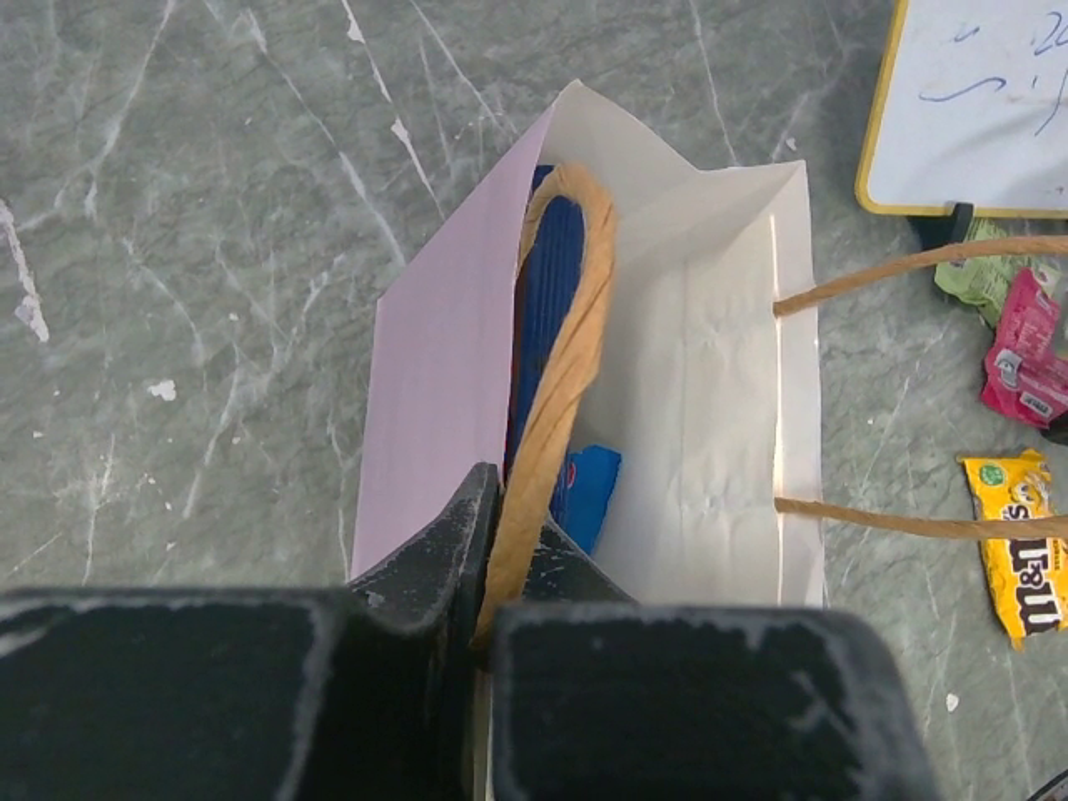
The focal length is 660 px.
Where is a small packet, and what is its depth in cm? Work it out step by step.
Pixel: (1025, 387)
Opposite edges: (1024, 271), (1024, 423)
Apparent span = 423 - 271 = 152 px
Real span ≈ 10.8 cm
Distance from the camera = focal length · real span / apparent span = 660 · 10.8 / 152 = 46.9 cm
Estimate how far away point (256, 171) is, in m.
0.382
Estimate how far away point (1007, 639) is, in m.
0.422
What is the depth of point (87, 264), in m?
0.353
